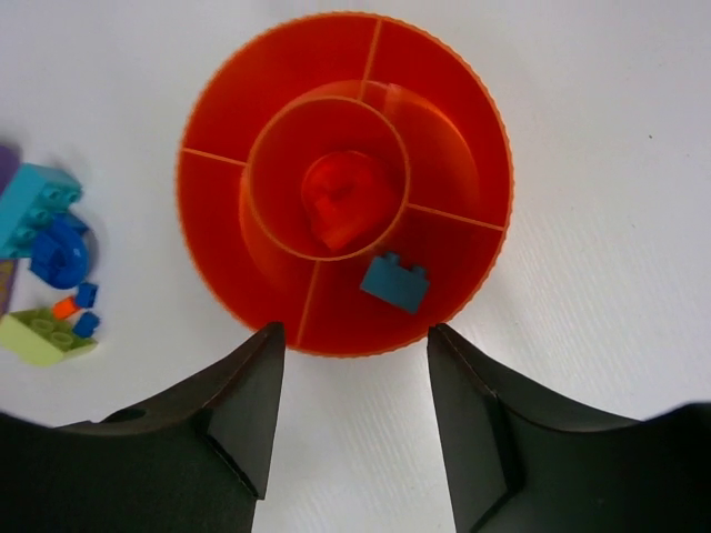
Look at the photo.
lateral gap from the fingertips to the blue arch brick @ (40,193): 200 millimeters to the left
gripper advance needed to reach the blue arch brick @ (40,193): 137 millimeters
